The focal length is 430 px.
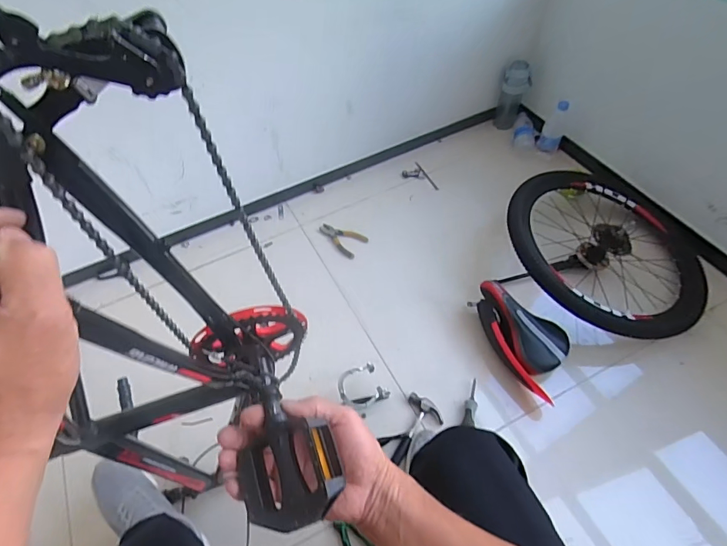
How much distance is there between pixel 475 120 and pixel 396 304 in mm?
777

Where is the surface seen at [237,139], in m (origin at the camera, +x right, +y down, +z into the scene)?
(-0.332, -0.349, 1.106)

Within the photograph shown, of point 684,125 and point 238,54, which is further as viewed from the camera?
point 684,125

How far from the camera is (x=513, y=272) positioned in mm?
1167

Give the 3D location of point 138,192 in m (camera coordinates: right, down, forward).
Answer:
(-0.622, -0.222, 1.146)

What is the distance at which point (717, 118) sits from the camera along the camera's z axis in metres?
1.030

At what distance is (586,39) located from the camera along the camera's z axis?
1265 millimetres

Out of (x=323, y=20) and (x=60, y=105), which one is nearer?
(x=60, y=105)

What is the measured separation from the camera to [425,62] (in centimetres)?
125.5

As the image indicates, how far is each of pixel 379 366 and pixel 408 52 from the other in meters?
0.854

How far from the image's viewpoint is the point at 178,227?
4.149 ft

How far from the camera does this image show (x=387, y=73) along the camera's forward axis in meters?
1.230

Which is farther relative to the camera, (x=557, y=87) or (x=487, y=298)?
(x=557, y=87)

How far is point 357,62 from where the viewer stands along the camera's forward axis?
1170 mm

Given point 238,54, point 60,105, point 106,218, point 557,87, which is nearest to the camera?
point 60,105

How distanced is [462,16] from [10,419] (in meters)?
1.319

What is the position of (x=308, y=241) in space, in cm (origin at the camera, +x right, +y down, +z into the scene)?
(-17.0, -9.6, 131.9)

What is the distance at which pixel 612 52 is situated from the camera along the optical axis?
1.224 metres

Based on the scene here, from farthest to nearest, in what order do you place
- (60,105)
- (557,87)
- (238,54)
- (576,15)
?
(557,87)
(576,15)
(238,54)
(60,105)

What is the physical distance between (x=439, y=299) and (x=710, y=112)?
0.725 m

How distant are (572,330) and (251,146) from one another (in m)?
0.992

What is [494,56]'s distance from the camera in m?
1.341

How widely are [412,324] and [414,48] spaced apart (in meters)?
0.754
